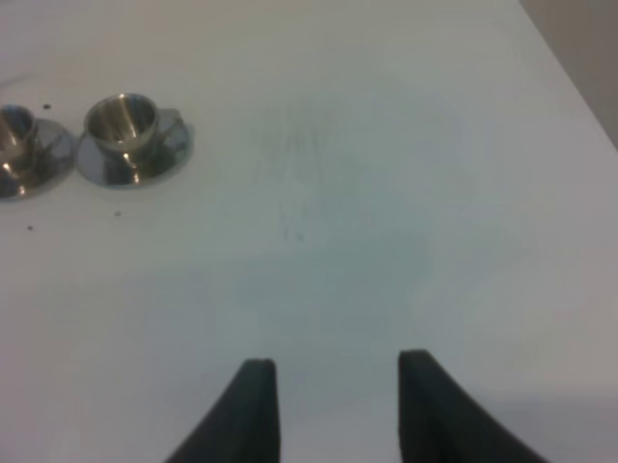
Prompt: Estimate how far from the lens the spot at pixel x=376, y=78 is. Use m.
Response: 0.545

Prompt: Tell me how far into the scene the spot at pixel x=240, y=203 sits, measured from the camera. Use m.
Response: 0.456

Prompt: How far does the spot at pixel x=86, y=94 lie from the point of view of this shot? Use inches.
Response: 21.7

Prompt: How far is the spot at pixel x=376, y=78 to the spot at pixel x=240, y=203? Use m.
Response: 0.190

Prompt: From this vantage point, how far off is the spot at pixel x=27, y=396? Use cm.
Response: 36.5

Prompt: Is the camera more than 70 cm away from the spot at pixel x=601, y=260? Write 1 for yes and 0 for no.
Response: 0

